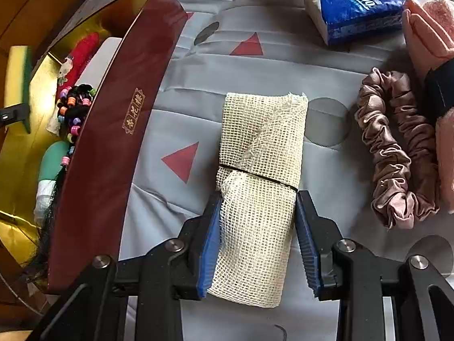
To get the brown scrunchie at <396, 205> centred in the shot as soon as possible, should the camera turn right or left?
right

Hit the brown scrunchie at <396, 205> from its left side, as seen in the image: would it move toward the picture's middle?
no

